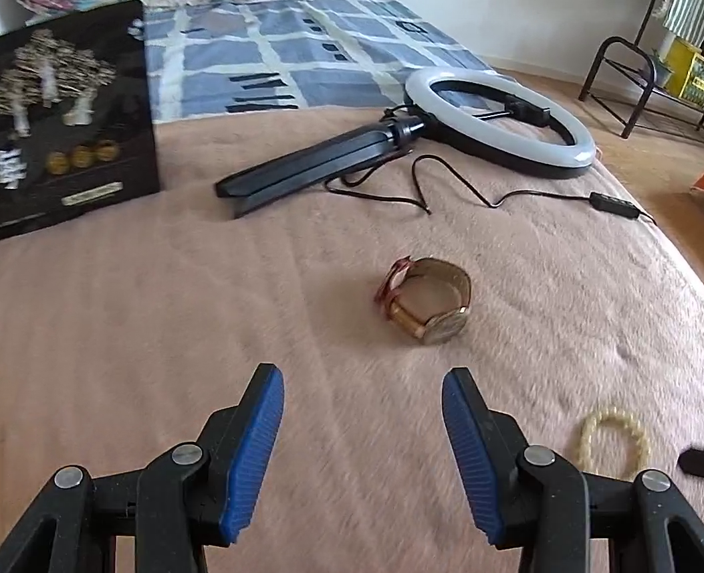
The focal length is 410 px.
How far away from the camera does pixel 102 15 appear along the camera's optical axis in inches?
7.40

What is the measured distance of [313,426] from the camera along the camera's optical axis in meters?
0.201

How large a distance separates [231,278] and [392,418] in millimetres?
130

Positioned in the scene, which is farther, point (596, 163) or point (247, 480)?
point (596, 163)

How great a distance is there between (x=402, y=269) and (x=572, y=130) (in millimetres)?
378

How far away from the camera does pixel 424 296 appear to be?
26.6cm

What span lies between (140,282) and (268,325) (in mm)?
90

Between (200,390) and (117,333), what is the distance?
6.6 cm

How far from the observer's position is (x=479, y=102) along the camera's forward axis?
1.652 ft

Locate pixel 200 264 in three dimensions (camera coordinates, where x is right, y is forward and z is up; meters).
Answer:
(-0.098, 0.257, 0.014)

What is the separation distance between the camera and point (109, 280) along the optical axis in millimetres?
237

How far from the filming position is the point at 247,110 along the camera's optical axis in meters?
0.413

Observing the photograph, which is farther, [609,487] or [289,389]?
[289,389]

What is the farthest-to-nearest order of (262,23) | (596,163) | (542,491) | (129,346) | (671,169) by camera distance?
(671,169) > (262,23) > (596,163) > (129,346) > (542,491)

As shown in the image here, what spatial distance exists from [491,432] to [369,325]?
0.163 m

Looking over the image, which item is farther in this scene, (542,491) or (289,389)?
(289,389)

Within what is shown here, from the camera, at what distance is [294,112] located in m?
0.389

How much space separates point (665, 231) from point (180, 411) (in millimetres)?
1310

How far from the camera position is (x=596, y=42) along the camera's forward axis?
60.35 inches

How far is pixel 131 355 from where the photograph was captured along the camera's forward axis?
208 millimetres

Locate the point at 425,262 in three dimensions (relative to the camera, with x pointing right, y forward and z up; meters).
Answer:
(0.048, 0.267, 0.016)

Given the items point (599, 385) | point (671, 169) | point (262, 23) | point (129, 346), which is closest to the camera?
point (129, 346)

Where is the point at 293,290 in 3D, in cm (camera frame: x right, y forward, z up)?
(-3.6, 25.5, -0.2)
